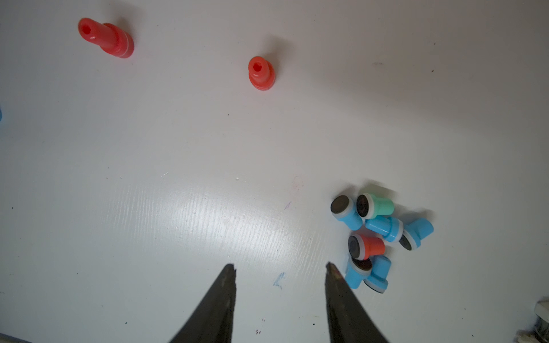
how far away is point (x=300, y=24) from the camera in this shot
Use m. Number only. 0.194
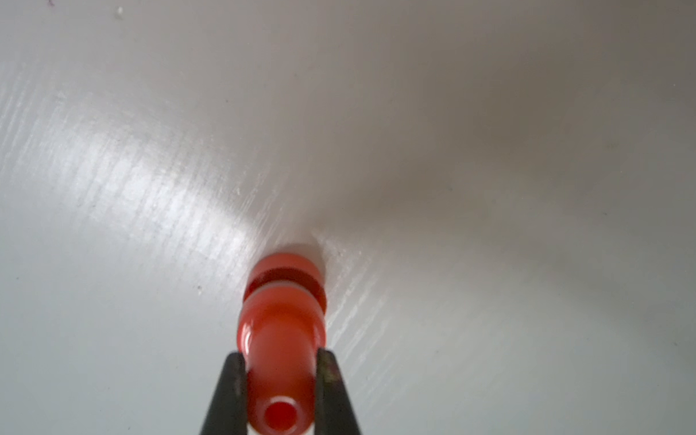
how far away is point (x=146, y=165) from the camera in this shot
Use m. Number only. 0.103
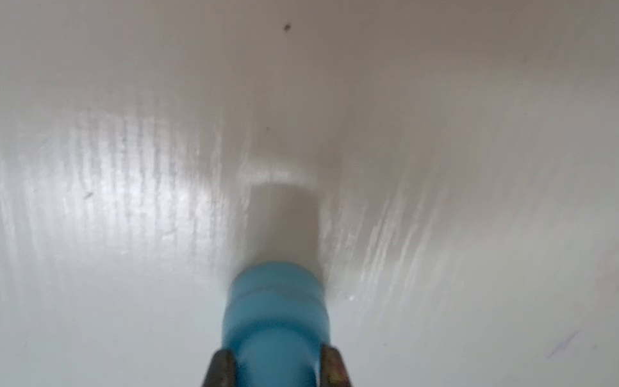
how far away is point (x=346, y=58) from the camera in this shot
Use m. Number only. 0.085
